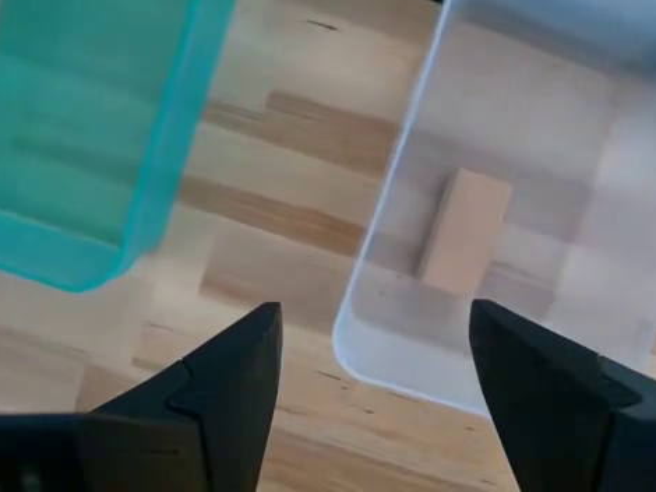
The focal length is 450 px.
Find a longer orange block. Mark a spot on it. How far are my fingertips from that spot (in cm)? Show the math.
Where the fingertips would meet: at (382, 318), depth ~ 10.9 cm
Longer orange block: at (466, 228), depth ~ 23.2 cm
Forward = object depth - fingertip depth = 23.2 - 10.9 = 12.3 cm
Right of the fingertips ~ 5.5 cm
Down from the fingertips ~ -2.5 cm
Straight-line distance = sqrt(forward**2 + right**2 + down**2) = sqrt(12.3**2 + 5.5**2 + (-2.5)**2) = 13.7 cm
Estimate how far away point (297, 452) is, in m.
0.251
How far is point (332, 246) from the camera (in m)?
0.246
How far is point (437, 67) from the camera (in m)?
0.241
